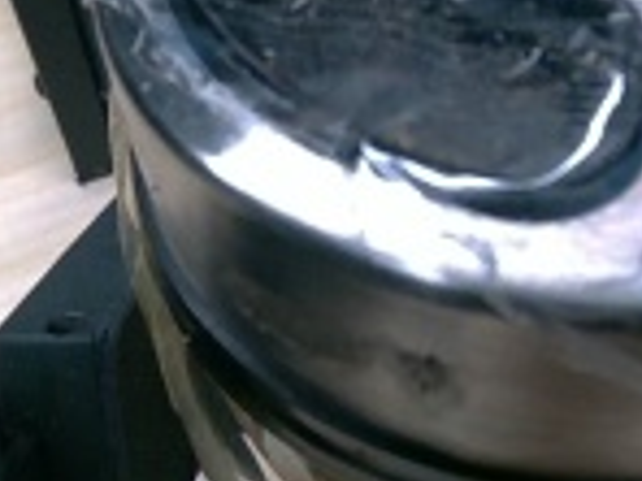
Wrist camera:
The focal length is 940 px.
lid pixel:
618,49
pixel 357,478 to pixel 88,439 straight line:
1.0in
